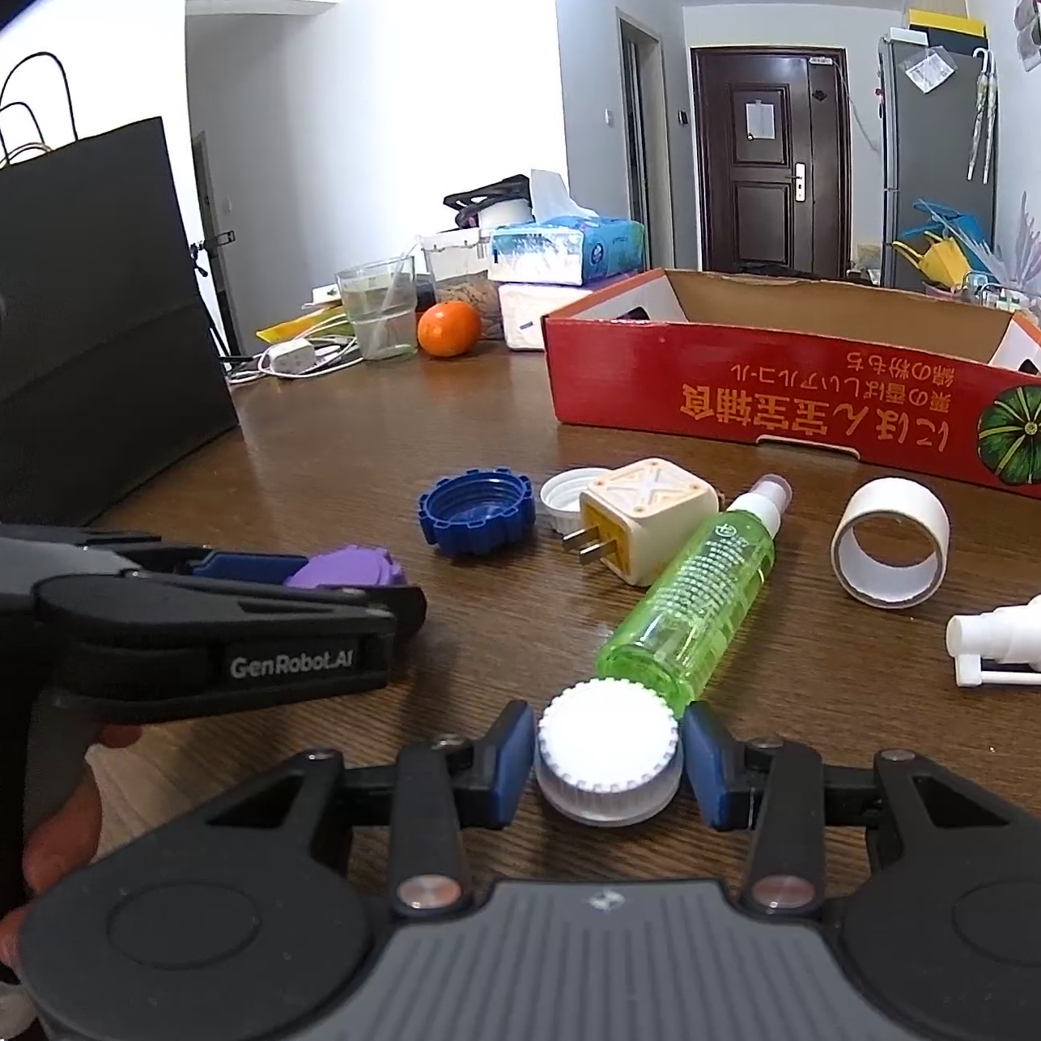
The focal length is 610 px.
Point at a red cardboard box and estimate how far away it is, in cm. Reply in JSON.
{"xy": [901, 381], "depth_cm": 27.4}
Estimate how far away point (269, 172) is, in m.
2.72
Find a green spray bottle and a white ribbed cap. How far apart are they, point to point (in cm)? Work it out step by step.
Green spray bottle: pixel (672, 640), depth: about 17.1 cm
White ribbed cap: pixel (609, 761), depth: about 12.9 cm
Difference across the image: about 2.9 cm
Depth difference = 17.1 - 12.9 = 4.2 cm
Straight-line distance = sqrt(difference across the image^2 + depth difference^2) = sqrt(2.9^2 + 4.2^2) = 5.1 cm
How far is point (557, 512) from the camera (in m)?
0.26
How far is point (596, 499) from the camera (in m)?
0.23
